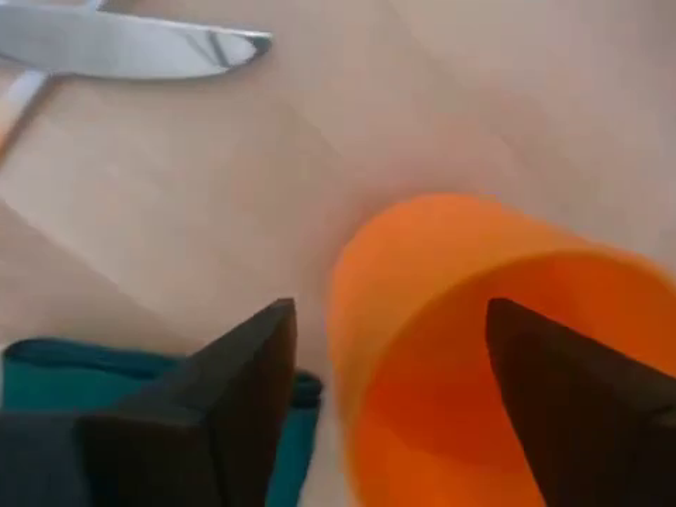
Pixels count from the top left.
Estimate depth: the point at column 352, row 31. 6.2 inches, roughly.
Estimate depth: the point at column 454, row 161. 6.7 inches, roughly.
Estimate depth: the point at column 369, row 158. 6.6 inches, roughly.
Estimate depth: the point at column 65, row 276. 6.7 inches, roughly.
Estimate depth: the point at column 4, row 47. 5.9 inches, roughly.
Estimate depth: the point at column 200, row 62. 6.1 inches, roughly.
